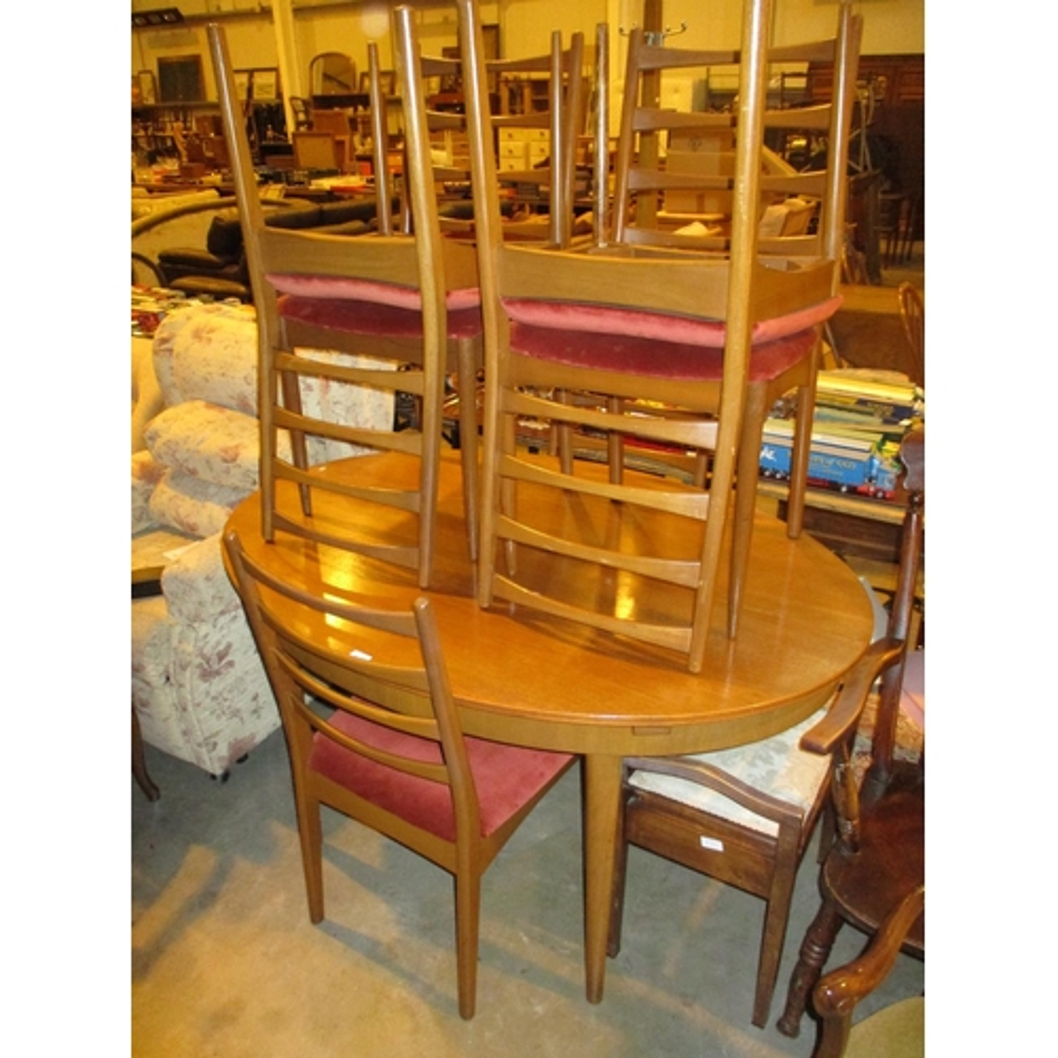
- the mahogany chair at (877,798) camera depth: 2.00 m.
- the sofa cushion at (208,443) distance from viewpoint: 2.85 m.
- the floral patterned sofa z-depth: 2.96 m.
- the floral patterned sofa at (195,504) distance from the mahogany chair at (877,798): 1.82 m.
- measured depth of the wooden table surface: 1.83 m.
